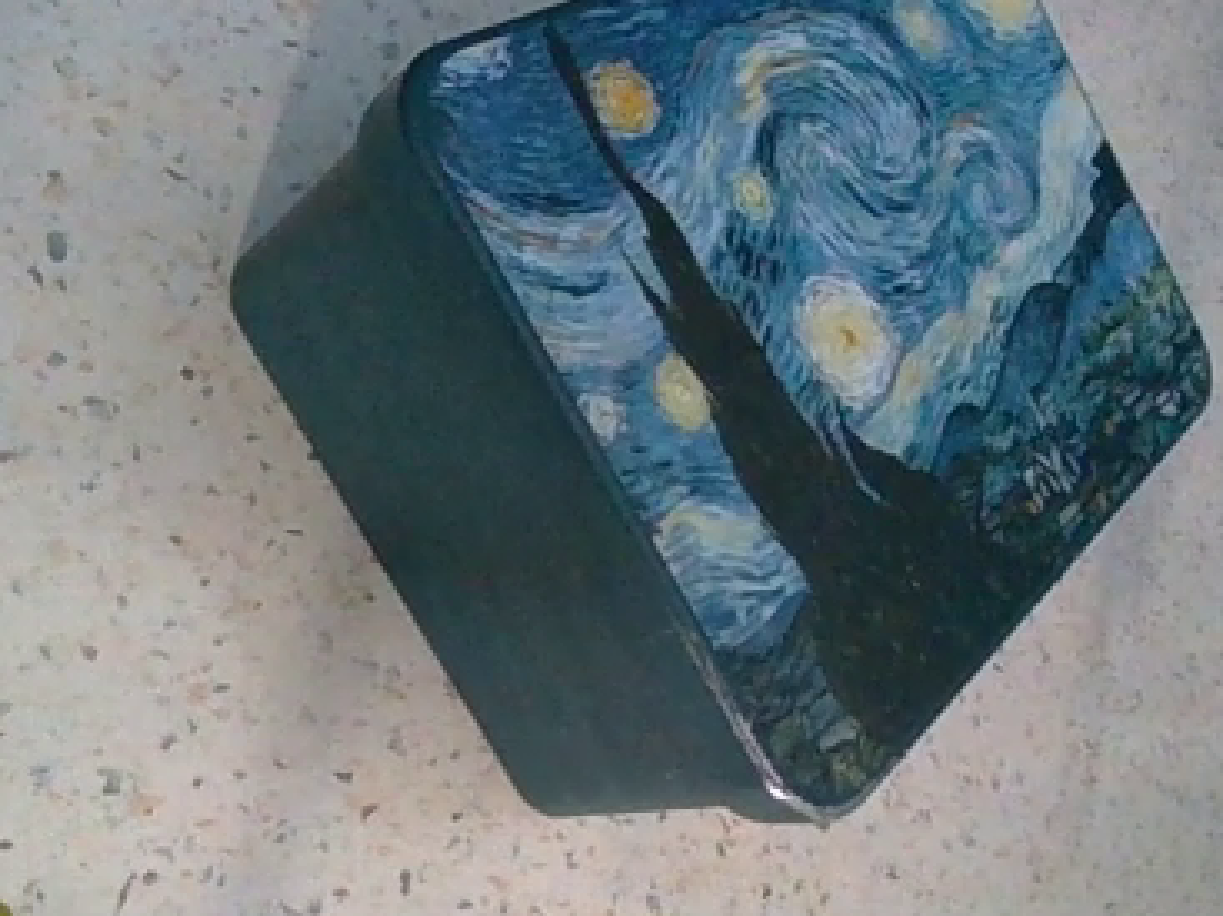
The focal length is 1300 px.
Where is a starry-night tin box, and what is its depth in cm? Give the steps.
Location: (724, 331)
Endpoints: (553, 12), (955, 691)
Size in pixels = sqrt((955 - 553)^2 + (691 - 12)^2) = 789 px
Physical size: about 12.6 cm
Depth = focal length * physical size / size in pixels = 1300 * 12.6 / 789 = 20.8 cm
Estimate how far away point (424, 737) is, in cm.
23.9
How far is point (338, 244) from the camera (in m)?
0.20
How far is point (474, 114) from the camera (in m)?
0.18
